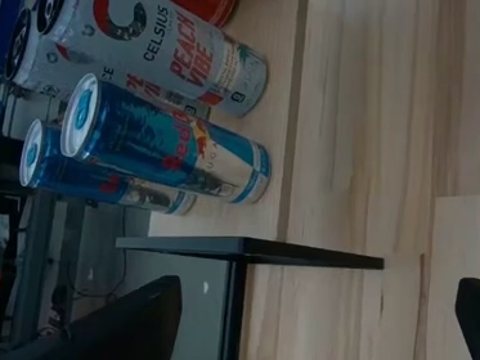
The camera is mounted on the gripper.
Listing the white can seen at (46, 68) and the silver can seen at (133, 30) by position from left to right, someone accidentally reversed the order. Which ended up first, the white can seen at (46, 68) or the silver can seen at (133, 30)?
The silver can
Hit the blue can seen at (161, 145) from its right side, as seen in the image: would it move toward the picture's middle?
No
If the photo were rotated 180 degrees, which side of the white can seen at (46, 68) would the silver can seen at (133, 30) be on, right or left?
Left
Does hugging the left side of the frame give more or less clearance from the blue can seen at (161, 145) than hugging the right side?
Less
